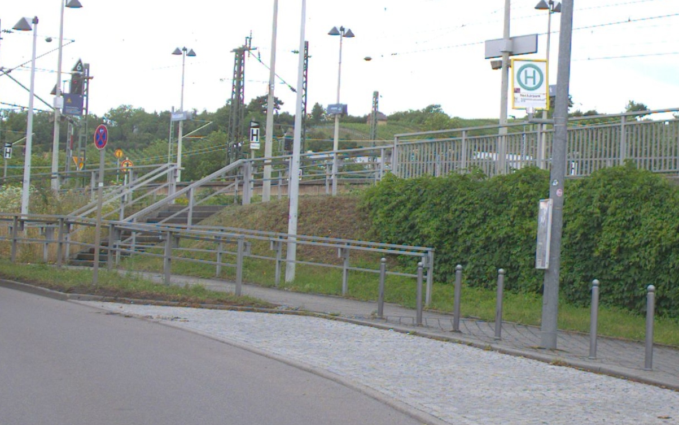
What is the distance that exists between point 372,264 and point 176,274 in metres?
3.86

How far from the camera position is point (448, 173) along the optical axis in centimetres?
3906

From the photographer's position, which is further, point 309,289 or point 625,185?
point 309,289

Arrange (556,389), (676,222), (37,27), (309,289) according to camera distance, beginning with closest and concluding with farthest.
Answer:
(556,389)
(676,222)
(309,289)
(37,27)

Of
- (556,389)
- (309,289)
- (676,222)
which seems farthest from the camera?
(309,289)

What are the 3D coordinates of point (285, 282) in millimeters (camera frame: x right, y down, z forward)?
(-1041, 1330, 36991)

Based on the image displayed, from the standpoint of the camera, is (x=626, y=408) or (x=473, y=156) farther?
(x=473, y=156)

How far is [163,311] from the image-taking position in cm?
2920

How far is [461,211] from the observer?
123ft

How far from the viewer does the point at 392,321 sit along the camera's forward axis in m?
27.6

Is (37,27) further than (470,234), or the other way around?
(37,27)

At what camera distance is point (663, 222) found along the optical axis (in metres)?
32.6

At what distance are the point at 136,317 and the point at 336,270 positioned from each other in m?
10.4

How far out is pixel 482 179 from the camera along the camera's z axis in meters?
37.6

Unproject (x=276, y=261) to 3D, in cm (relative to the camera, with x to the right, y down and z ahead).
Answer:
(-126, 98, 3891)

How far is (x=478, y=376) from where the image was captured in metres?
18.6

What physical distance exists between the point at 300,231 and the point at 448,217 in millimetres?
3858

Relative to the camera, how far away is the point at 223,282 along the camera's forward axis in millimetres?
36843

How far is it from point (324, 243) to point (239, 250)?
1740 millimetres

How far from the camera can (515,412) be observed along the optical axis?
50.6 ft

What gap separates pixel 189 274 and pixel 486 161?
6.31m

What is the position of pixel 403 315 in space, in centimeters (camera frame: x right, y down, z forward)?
(96, 153, 2904)

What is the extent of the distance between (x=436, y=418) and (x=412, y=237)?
23.6 metres
